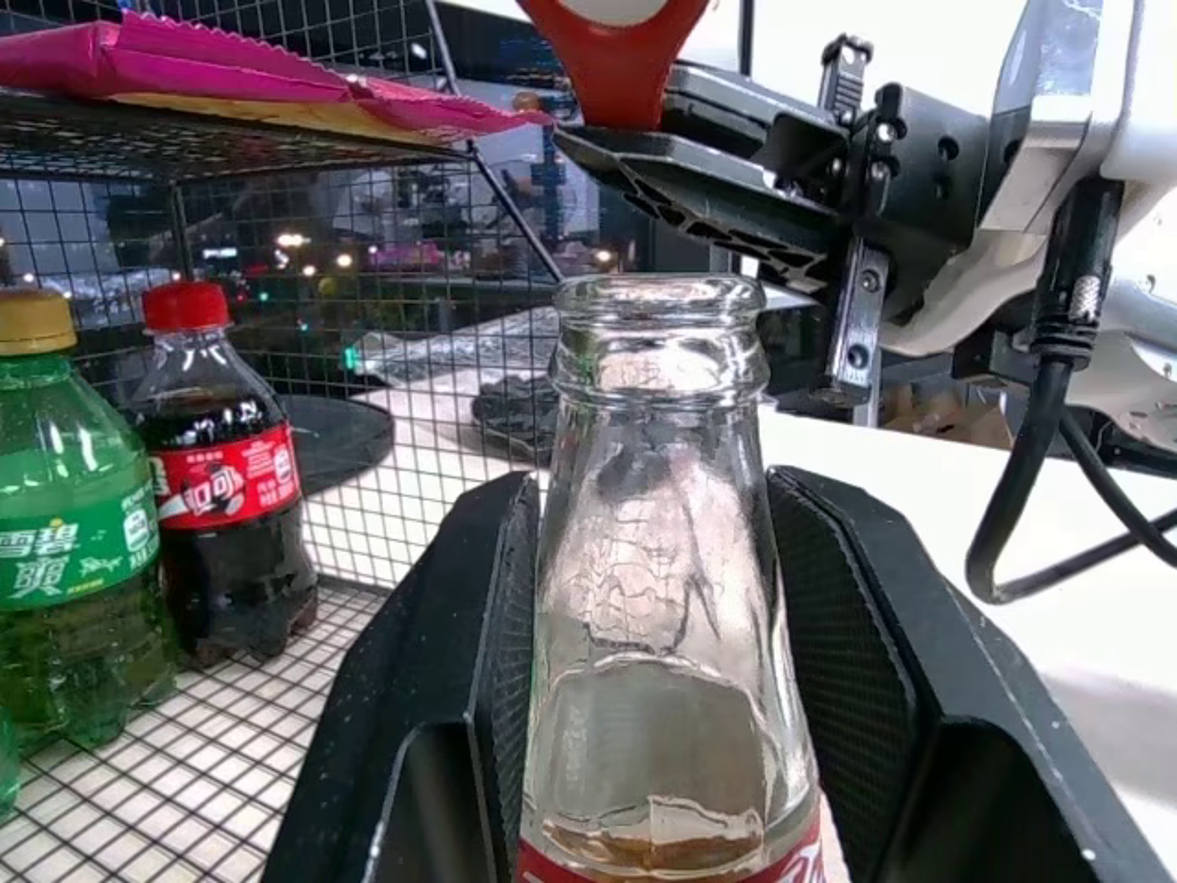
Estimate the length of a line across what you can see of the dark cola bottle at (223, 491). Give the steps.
True span: about 15.3 cm
Endpoints: (185, 283), (253, 654)
Apparent span = sqrt((253 - 185)^2 + (654 - 283)^2) = 377 px
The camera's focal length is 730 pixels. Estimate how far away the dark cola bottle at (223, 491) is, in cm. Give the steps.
Distance from the camera = focal length * true span / apparent span = 730 * 15.3 / 377 = 29.6 cm
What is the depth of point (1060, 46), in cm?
13.6
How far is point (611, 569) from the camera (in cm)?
9.6
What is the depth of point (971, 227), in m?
0.166
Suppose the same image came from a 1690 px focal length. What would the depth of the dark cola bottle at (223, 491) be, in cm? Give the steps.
Distance from the camera = focal length * true span / apparent span = 1690 * 15.3 / 377 = 68.6 cm
